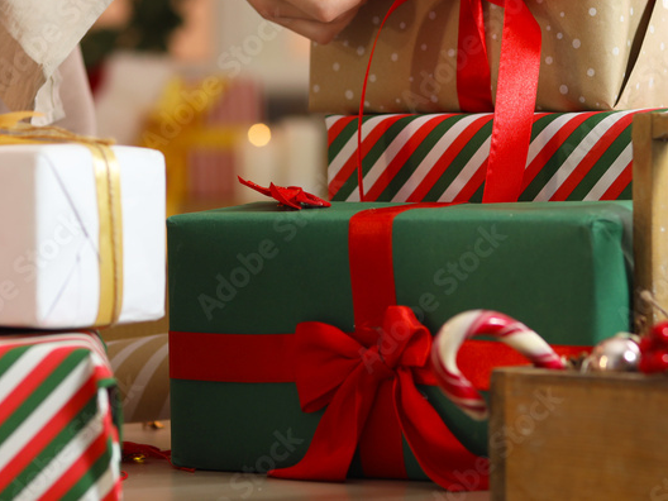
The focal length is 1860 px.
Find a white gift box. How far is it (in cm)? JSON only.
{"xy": [22, 237], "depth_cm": 105.0}
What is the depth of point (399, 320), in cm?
115.8
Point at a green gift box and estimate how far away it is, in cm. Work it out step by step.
Position in the image: (370, 327)
Endpoints: (172, 380), (628, 258)
Size in pixels = √((628 - 172)² + (380 - 258)²) = 472 px
Actual size ≈ 30.0 cm
Depth = focal length × actual size / size in pixels = 1860 × 30.0 / 472 = 118.2 cm
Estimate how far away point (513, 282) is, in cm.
114.2
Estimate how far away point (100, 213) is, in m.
1.070
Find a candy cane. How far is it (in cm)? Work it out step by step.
Position in the image: (483, 329)
Endpoints: (434, 370), (538, 334)
Size in pixels = √((538 - 434)² + (370 - 334)²) = 110 px
Actual size ≈ 6.1 cm
Depth = focal length × actual size / size in pixels = 1860 × 6.1 / 110 = 103.1 cm
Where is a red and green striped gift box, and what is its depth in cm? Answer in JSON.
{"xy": [601, 171], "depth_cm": 130.8}
